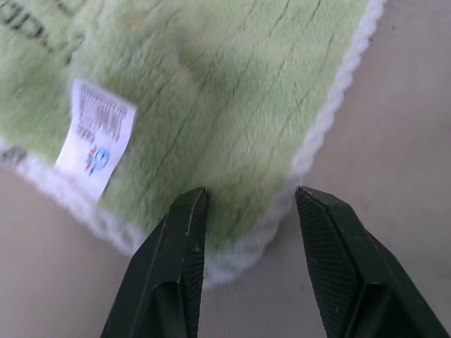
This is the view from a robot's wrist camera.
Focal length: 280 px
What gripper opening do I need for the white printed label at (x=95, y=137)? In cm, please.
2.0
Determine the length of the white printed label at (x=95, y=137). In cm, please.
3.4
How far back from the lens is the white printed label at (x=95, y=137)? In cm, please.
9.4
